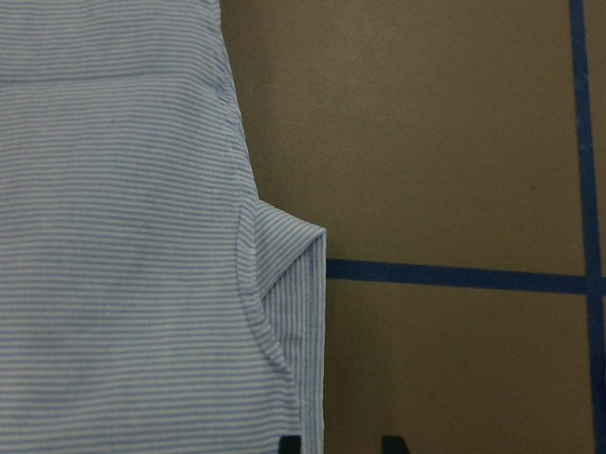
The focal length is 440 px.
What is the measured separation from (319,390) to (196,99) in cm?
14.2

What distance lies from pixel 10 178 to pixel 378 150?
6.62 inches

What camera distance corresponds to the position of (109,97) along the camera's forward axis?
197 millimetres

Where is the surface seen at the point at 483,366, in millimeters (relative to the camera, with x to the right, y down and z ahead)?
(88, 70, 216)

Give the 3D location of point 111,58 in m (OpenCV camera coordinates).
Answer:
(-0.090, -0.078, 0.204)

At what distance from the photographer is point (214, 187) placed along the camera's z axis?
0.641 feet

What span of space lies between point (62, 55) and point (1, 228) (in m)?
0.085

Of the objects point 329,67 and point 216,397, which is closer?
point 216,397

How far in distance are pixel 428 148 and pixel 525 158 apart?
56 mm

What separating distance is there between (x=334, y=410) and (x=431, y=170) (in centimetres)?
12.9

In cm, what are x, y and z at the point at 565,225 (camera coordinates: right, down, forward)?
(14.2, 0.0, 23.8)

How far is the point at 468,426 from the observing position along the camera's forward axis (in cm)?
20.9

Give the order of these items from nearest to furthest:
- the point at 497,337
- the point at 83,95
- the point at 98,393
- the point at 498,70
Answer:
the point at 98,393 < the point at 83,95 < the point at 497,337 < the point at 498,70

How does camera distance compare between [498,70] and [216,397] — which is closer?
[216,397]

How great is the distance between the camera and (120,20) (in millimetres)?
207

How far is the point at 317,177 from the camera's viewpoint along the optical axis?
0.221 meters

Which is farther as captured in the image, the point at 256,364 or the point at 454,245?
the point at 454,245

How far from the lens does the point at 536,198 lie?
238mm

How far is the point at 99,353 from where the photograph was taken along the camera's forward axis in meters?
0.170

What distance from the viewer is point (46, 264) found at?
0.569 feet

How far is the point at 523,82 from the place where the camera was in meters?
0.251

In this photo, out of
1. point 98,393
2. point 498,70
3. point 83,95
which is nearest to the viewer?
point 98,393
